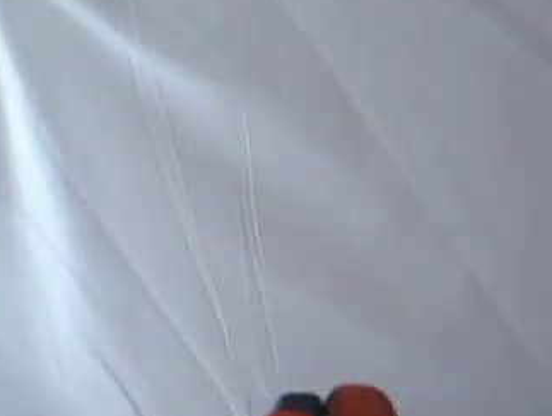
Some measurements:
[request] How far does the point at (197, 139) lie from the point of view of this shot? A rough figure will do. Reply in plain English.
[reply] It's about 87 cm away.
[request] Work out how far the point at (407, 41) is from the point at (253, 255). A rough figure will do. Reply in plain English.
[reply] Somewhere around 26 cm.
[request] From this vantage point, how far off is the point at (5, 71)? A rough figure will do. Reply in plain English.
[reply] Close to 93 cm.
